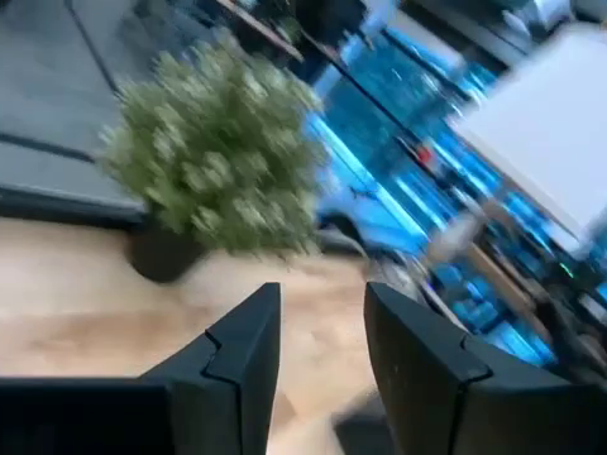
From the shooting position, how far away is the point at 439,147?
14.649ft

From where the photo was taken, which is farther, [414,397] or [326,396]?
[326,396]

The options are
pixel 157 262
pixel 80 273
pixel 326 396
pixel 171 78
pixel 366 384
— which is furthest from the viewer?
pixel 366 384

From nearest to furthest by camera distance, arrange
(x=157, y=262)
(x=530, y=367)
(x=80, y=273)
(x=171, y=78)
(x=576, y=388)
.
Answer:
1. (x=576, y=388)
2. (x=530, y=367)
3. (x=171, y=78)
4. (x=80, y=273)
5. (x=157, y=262)

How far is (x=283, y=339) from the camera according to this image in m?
0.45

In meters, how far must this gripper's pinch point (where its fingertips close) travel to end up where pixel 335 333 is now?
0.44

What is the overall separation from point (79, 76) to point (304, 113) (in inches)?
106.55

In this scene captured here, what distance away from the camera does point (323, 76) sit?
4.97m

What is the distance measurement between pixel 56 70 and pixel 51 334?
2.62m

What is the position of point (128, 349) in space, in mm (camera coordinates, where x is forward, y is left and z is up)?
(306, 134, -93)

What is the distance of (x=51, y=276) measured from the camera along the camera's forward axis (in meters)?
0.31

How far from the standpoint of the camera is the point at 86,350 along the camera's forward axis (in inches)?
11.12

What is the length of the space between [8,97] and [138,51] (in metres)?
1.91

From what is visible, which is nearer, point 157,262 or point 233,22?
point 157,262

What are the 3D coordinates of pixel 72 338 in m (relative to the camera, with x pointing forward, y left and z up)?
(0.281, 0.163, -0.078)

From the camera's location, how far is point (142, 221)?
367 millimetres

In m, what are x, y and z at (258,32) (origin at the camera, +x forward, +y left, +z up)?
(3.708, 0.410, 1.775)

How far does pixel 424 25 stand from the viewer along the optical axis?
438.2cm

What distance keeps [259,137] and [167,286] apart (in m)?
0.19

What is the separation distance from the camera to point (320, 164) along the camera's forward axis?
1.081 ft

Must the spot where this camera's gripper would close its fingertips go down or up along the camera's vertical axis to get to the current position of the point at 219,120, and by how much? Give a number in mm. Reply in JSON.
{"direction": "up", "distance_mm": 93}

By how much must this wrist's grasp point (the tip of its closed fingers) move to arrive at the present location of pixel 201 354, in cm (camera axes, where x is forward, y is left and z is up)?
(-4.3, 2.3, -0.1)

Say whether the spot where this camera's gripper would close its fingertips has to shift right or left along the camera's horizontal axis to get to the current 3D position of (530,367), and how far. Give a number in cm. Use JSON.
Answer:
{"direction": "right", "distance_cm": 2.9}

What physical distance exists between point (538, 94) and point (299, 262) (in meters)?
0.43

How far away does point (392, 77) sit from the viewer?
4640 mm

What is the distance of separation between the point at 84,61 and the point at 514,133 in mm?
2887

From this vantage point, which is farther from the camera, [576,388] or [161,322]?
[161,322]
